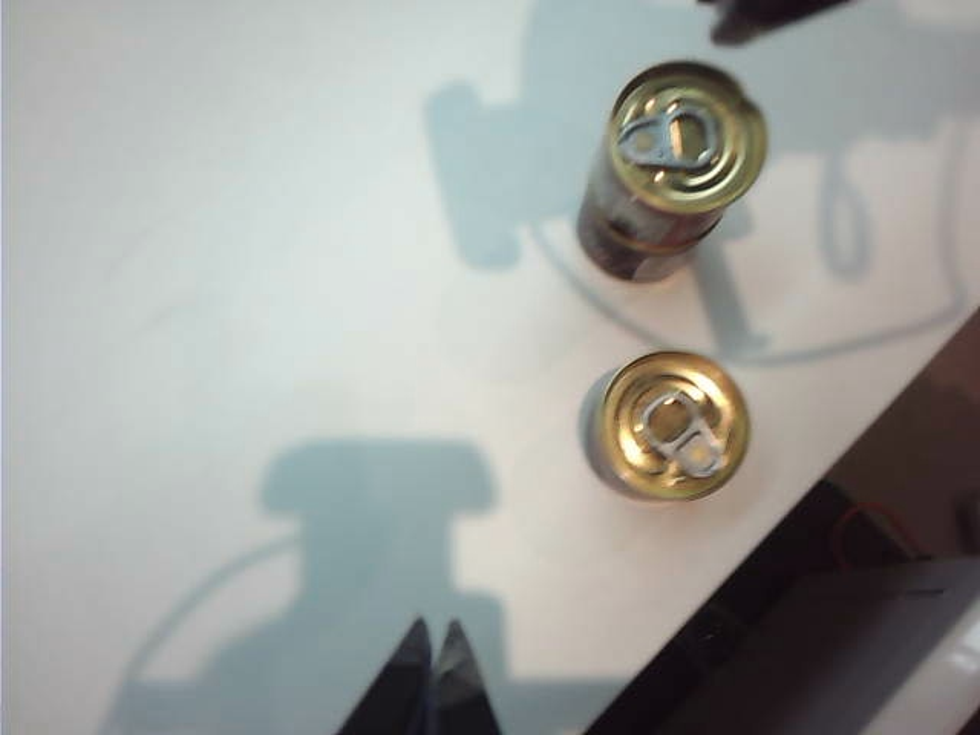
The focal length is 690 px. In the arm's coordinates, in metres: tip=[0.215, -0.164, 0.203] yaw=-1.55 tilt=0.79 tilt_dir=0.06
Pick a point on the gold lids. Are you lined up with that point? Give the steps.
Gold lids: pixel (674, 424)
Going straight down, the gripper lands at: (491, 599)
Offset right in the picture ≈ 0.065 m
Offset up in the picture ≈ 0.062 m
Picture right, in the arm's axes = (cos(yaw), sin(yaw)) = (cos(-1.55), sin(-1.55)) = (0.021, -1.000)
Picture up, in the arm's axes = (-sin(yaw), cos(yaw)) = (1.000, 0.021)
Move = offset right * picture right + offset up * picture up = 0.065 * (0.021, -1.000) + 0.062 * (1.000, 0.021) = (0.063, -0.064) m
Target = tip + move = (0.215, -0.164) + (0.063, -0.064) = (0.278, -0.228) m
Length of the move = sqrt(0.063^2 + (-0.064)^2) = 0.090 m
Lined up (within 0.02 m)? 0.090 >= 0.02, so no
